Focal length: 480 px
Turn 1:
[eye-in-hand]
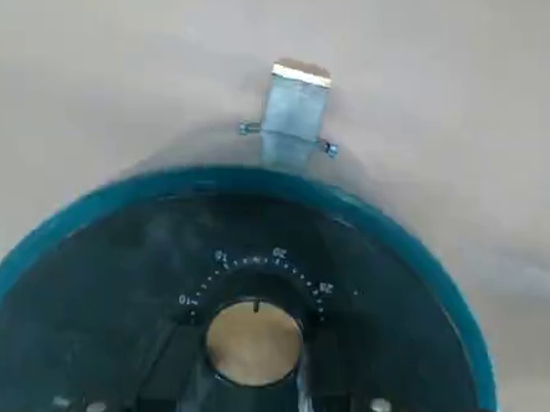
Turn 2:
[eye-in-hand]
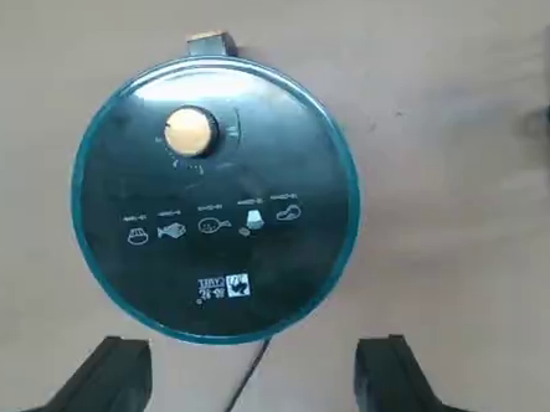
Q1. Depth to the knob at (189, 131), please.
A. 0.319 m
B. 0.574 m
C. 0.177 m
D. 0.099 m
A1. A. 0.319 m

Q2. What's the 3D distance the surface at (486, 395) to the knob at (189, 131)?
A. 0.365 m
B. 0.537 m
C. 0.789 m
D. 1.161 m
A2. B. 0.537 m

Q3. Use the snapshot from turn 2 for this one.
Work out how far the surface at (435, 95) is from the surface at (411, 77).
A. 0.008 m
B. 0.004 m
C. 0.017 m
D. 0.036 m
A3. D. 0.036 m

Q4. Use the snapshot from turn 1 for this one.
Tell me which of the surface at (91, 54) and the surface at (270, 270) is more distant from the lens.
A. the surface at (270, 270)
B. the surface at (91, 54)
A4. B. the surface at (91, 54)

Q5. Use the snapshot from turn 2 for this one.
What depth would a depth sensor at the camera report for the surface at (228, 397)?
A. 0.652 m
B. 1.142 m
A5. A. 0.652 m

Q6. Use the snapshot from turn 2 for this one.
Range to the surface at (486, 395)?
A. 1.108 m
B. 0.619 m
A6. B. 0.619 m

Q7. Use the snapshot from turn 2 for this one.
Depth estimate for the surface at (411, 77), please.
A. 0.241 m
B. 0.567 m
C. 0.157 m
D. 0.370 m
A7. B. 0.567 m

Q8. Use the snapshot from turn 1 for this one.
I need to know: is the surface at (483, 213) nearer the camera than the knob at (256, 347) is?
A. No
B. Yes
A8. A. No

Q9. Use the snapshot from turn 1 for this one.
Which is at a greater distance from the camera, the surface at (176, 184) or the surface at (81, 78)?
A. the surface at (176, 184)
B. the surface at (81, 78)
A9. B. the surface at (81, 78)

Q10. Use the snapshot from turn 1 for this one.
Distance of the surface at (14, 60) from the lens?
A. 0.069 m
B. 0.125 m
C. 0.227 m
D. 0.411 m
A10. D. 0.411 m

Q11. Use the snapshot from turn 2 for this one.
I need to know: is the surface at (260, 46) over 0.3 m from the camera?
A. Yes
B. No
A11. A. Yes

